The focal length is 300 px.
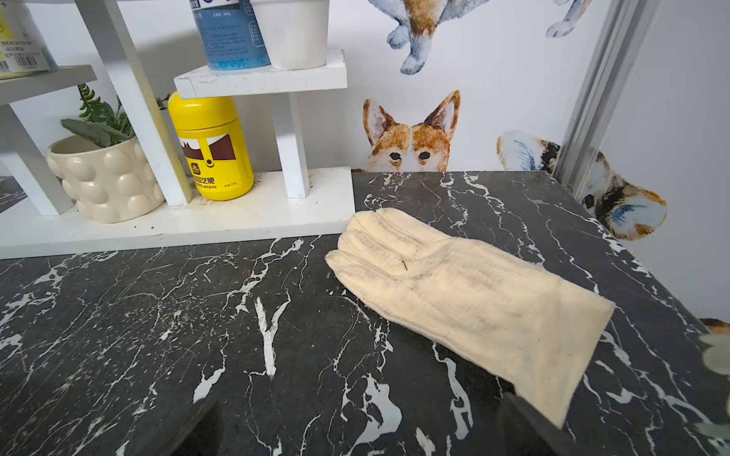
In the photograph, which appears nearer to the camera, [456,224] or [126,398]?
[126,398]

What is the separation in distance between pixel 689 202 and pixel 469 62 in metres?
0.31

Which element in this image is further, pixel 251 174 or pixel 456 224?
pixel 251 174

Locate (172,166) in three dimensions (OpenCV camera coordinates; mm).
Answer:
(-236, -69, 363)

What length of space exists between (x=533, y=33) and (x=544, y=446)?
50.9 cm

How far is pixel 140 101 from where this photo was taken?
320 mm

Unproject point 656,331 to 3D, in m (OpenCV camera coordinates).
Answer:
(0.236, 0.078, 0.238)

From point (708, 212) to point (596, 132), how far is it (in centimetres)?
19.5

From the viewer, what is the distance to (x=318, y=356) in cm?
22.1

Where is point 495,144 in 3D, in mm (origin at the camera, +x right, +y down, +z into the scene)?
(220, -130, 511)

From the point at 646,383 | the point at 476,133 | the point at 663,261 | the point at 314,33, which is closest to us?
the point at 646,383

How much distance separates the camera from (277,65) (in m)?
0.28

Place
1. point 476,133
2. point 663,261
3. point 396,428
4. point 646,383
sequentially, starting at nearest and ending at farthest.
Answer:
1. point 396,428
2. point 646,383
3. point 663,261
4. point 476,133

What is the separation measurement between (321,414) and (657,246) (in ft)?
1.47

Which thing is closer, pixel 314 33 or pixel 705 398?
pixel 705 398

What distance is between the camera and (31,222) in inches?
14.45

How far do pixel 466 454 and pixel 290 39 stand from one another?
31.6 centimetres

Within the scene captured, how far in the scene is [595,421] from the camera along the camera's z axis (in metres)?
0.18

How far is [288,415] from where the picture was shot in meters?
0.19

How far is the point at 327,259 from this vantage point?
11.40 inches

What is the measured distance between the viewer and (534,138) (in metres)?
0.51

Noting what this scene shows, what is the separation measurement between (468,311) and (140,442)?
0.792 feet

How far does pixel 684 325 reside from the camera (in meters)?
0.24
